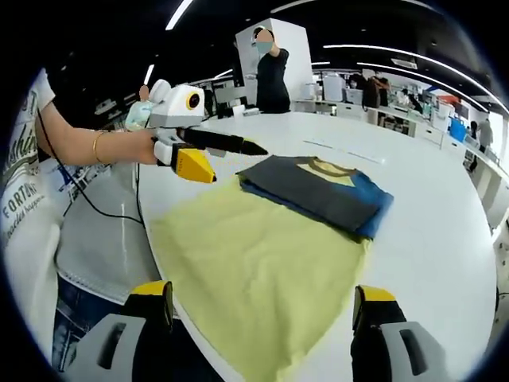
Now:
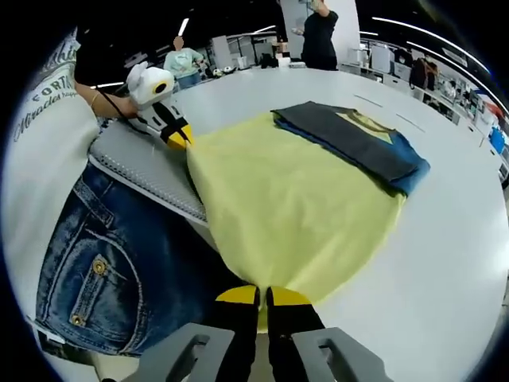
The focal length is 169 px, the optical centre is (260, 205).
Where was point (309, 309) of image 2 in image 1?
on the gripper
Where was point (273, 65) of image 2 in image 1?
[228, 115]
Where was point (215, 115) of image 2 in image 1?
[169, 185]
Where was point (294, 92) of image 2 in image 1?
hidden
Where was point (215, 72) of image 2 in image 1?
hidden
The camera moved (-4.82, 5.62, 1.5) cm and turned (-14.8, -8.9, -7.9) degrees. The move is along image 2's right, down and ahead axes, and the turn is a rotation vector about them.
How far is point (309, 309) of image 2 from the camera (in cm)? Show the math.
Same point in image 1: it moves with the camera, so can't triangulate
Estimated depth ~ 7.3 cm
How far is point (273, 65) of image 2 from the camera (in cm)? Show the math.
Same point in image 1: (228, 115)
Lens distortion: too large to triangulate
Estimated depth ~ 112.1 cm
